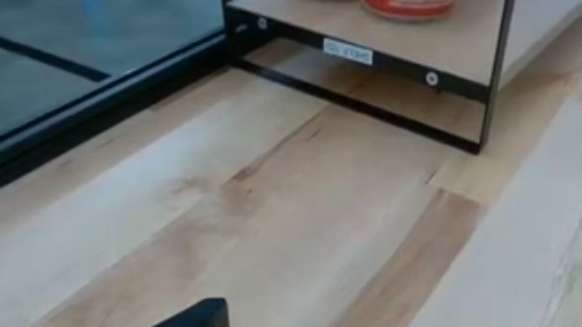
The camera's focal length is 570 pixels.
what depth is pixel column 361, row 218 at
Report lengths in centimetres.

30.8 centimetres.

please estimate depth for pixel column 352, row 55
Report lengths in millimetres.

374 millimetres.

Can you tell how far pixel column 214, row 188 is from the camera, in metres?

0.337 metres.

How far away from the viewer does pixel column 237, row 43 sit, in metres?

0.451 metres.

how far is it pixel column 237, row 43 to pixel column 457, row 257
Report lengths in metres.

0.251 metres.

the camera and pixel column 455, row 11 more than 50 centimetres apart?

No.

